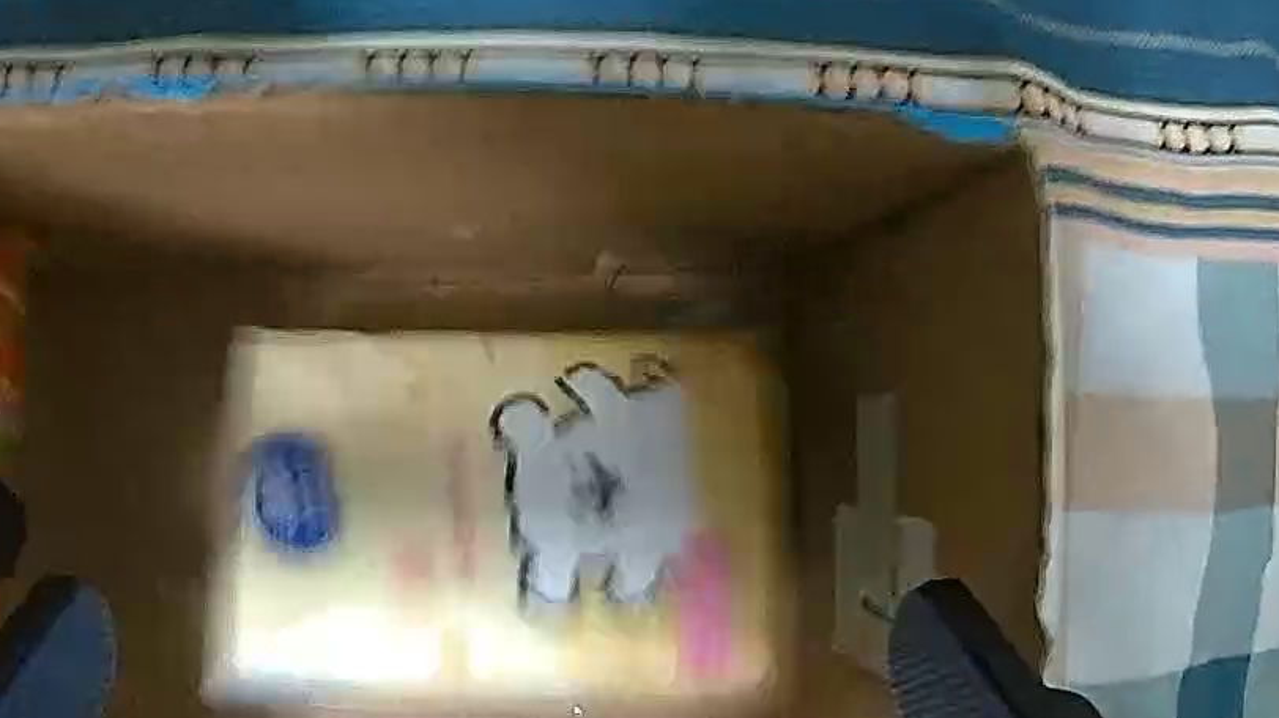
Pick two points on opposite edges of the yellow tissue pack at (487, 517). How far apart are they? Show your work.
Real span ≈ 12.4 cm
Edges: (223, 517), (782, 519)
Span in the image = sqrt((782 - 223)^2 + (519 - 517)^2) = 559 px
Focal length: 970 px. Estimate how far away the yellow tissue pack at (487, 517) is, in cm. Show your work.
Distance = focal length * real span / span in the image = 970 * 12.4 / 559 = 21.5 cm
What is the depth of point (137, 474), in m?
0.214
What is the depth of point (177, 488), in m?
0.213
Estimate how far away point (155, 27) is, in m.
0.221
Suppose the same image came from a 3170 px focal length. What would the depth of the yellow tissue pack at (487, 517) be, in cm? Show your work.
Distance = focal length * real span / span in the image = 3170 * 12.4 / 559 = 70.3 cm
